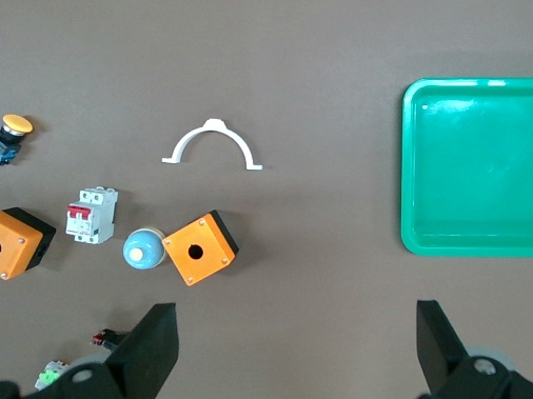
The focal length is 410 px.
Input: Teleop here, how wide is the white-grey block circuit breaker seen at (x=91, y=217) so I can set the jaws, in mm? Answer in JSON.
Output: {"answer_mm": 65}
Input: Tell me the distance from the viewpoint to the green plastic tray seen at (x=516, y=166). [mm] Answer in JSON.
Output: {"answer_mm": 620}
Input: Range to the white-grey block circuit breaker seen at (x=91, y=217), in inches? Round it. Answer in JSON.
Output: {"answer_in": 23}
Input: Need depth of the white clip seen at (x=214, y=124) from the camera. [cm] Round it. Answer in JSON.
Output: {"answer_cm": 62}
